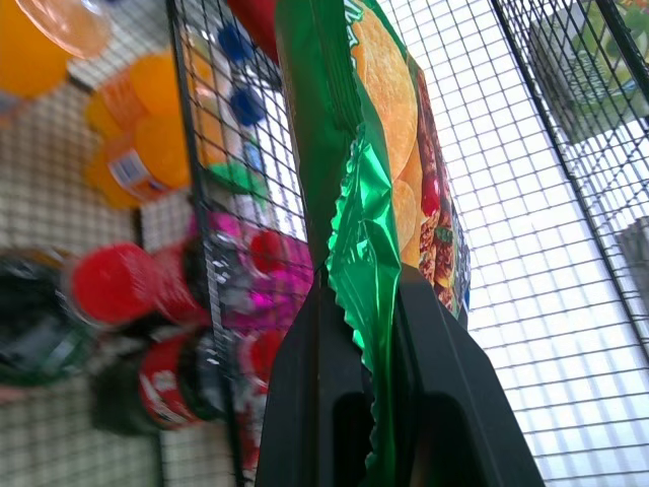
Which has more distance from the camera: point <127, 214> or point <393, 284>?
point <127, 214>
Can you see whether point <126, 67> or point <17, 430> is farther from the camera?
point <126, 67>
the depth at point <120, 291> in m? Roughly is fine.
0.17
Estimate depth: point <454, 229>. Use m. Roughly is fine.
0.16
